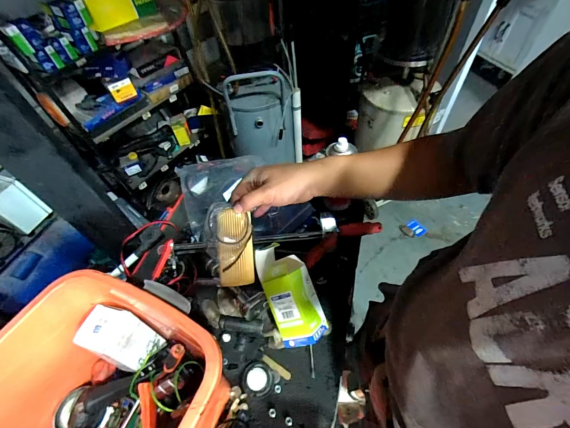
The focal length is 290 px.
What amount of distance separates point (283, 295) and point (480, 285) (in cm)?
28.6

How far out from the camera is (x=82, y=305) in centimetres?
40.9

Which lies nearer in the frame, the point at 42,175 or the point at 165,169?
the point at 42,175

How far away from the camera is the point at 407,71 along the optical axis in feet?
4.479

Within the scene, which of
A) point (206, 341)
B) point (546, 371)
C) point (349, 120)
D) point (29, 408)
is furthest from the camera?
point (349, 120)

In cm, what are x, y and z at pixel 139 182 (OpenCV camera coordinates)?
(-79.4, -17.4, 156.8)

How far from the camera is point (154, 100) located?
4.905ft

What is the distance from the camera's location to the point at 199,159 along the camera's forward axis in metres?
1.875

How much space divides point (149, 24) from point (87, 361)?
1.405 m

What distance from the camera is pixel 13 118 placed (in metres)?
0.362

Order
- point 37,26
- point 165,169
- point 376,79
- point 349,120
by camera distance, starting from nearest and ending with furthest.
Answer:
point 37,26 → point 376,79 → point 165,169 → point 349,120

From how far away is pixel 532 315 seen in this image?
7.57 inches

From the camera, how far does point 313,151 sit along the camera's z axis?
2.150 m

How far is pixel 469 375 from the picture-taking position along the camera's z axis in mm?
241

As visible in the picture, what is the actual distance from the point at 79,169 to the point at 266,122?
39.22 inches

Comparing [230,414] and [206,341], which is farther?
[230,414]

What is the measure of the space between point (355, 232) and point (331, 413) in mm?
331

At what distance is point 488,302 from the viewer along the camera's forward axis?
0.226 m

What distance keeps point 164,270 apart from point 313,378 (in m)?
0.331

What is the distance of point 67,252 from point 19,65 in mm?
731

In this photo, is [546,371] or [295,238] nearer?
[546,371]

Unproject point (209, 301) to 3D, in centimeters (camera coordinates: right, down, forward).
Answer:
(-14.6, 16.8, 55.3)

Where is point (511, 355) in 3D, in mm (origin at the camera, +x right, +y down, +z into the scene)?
(164, 102, 207)
